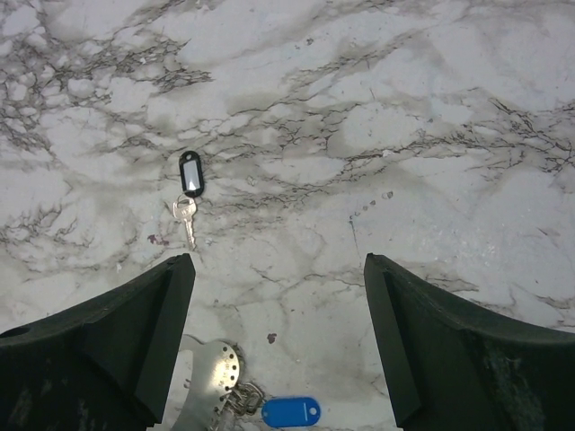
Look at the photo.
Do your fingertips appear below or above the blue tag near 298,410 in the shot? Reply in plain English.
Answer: The fingertips appear above the blue tag near 298,410 in the shot.
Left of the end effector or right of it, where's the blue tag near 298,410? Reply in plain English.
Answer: To bring the tool in line with the blue tag near 298,410, nudge it right.
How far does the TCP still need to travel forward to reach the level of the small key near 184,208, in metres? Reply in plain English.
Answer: Looking down the gripper's axis, the fingertips are behind the small key near 184,208 by 0.146 metres.
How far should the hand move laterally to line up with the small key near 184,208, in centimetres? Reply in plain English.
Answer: Measured left/right from the fingertips, the small key near 184,208 sits 9.6 centimetres left.
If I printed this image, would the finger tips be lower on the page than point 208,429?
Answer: No.
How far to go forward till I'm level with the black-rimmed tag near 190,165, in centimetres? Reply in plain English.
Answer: In the pointing direction, the distance still to close between the jaws and the black-rimmed tag near 190,165 is 18.0 centimetres.
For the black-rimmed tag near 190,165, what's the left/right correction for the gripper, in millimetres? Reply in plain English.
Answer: For the fingers to line up with the black-rimmed tag near 190,165, the hand should shift 90 millimetres left.
